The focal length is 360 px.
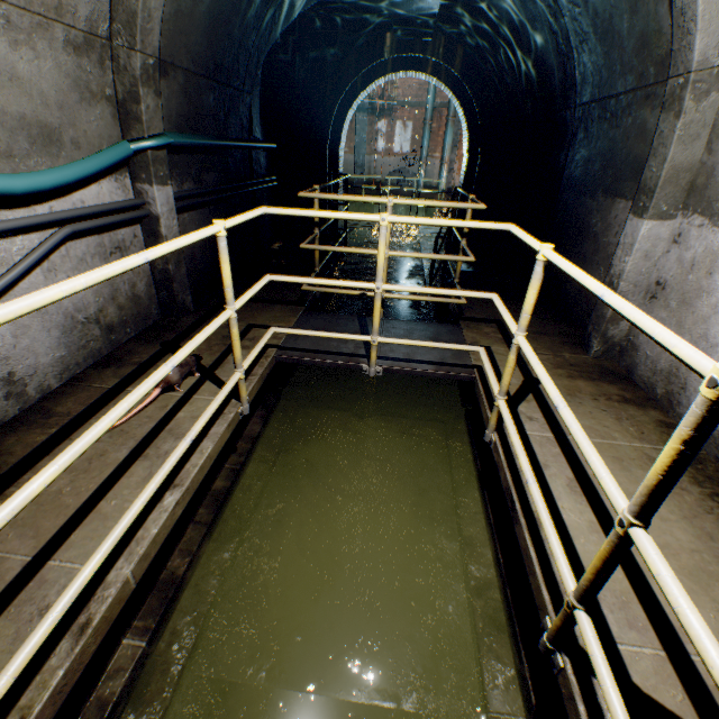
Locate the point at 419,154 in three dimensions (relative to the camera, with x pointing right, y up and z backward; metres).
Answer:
(3.64, 12.42, -21.78)

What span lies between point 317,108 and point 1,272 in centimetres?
860

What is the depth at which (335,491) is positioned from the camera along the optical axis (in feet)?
10.5

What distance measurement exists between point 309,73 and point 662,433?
30.3 feet

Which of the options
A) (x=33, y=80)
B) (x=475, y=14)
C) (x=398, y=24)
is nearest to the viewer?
(x=33, y=80)

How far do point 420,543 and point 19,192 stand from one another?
3.52 meters

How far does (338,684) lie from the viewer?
2041 millimetres

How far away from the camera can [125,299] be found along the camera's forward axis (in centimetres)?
327

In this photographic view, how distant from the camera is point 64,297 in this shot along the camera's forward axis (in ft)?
3.58

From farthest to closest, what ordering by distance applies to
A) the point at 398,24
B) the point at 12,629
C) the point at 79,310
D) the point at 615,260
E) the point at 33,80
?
the point at 398,24 → the point at 615,260 → the point at 79,310 → the point at 33,80 → the point at 12,629

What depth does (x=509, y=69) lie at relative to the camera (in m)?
6.44

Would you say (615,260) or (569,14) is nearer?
(615,260)

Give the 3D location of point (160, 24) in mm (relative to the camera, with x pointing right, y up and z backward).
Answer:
(-1548, 2603, -2791)

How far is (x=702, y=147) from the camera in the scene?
260cm

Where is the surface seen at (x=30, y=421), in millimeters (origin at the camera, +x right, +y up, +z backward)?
(-2144, -407, -2346)

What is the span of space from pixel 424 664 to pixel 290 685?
2.57 ft

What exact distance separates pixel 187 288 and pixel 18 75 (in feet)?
6.39

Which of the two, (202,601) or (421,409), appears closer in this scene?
(202,601)

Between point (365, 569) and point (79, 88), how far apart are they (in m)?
3.99

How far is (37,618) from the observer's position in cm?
140

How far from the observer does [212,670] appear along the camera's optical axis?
207 cm

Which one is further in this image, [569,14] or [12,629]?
[569,14]

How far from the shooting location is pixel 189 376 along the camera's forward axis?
2.88 metres
